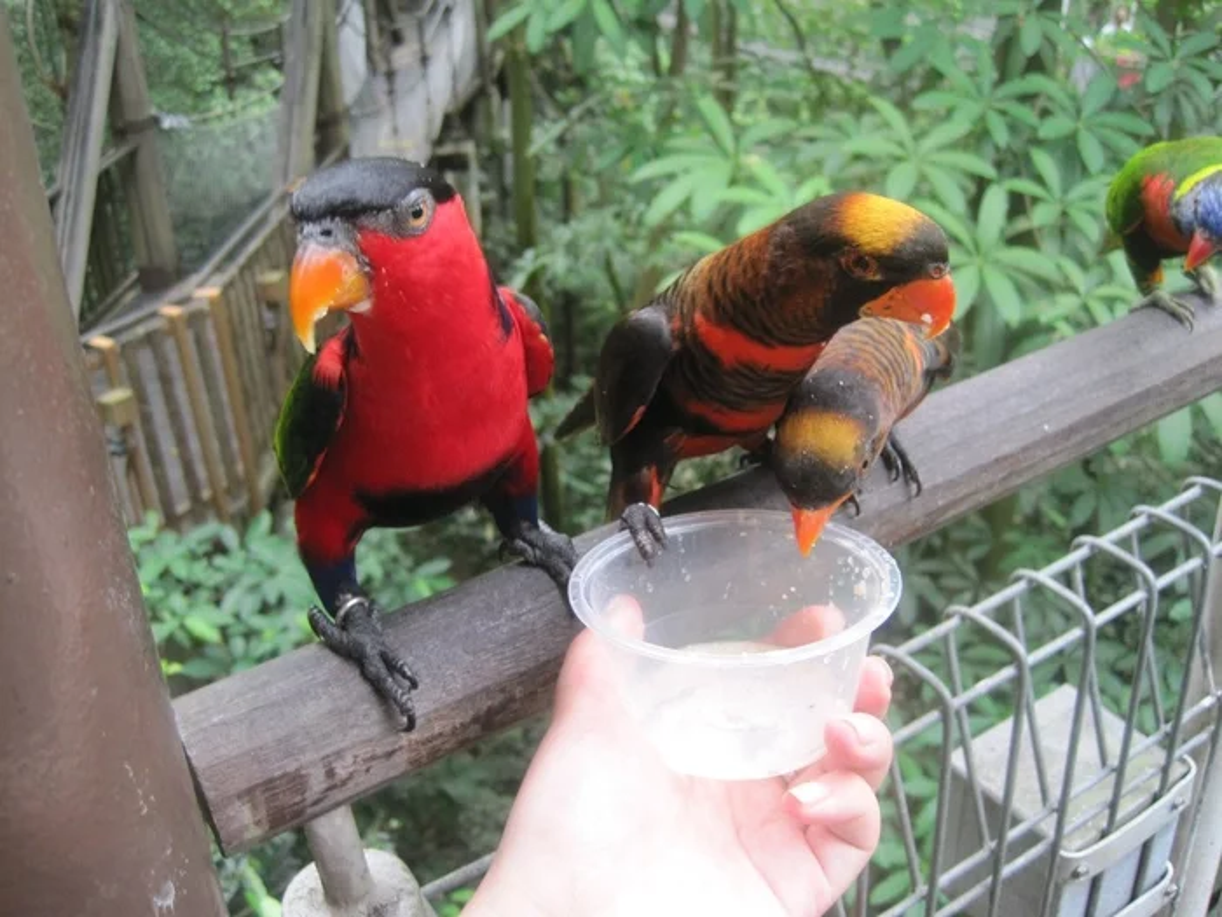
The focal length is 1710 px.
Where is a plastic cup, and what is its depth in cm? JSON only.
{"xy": [737, 636], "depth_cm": 58.0}
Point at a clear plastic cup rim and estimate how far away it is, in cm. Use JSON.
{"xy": [744, 661], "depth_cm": 50.3}
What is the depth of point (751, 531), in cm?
58.1
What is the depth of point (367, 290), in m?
0.534
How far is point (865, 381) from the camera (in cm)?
60.4
